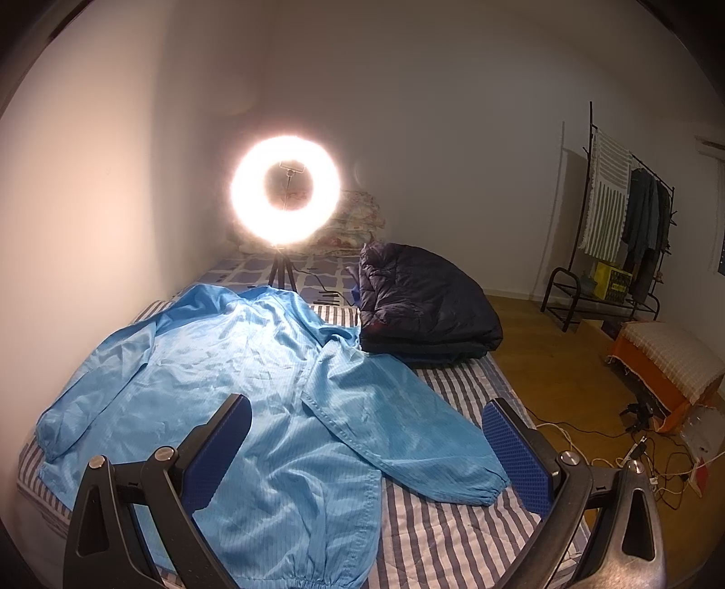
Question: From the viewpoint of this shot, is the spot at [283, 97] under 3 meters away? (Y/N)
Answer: Y

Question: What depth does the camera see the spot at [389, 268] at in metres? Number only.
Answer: 0.72

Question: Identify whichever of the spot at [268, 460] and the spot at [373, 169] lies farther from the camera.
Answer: spot at [373, 169]

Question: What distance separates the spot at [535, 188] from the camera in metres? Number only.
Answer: 1.76

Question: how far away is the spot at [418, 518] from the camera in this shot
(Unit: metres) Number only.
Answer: 0.30

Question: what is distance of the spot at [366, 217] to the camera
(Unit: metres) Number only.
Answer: 1.37

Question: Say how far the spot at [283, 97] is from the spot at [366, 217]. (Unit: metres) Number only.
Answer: 1.07

